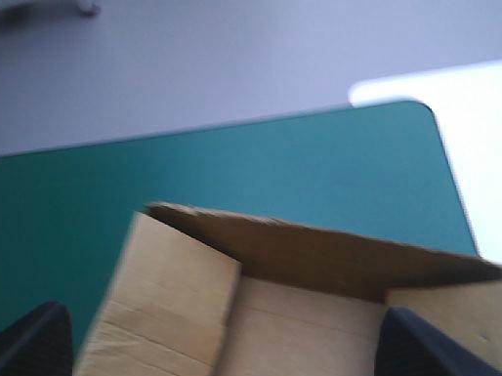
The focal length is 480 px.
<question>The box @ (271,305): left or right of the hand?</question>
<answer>From what I can see, right.</answer>
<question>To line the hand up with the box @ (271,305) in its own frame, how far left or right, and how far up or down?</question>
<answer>Shift 1.8 in to the right and 6.6 in down.</answer>
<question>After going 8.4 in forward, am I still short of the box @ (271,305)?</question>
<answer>yes</answer>
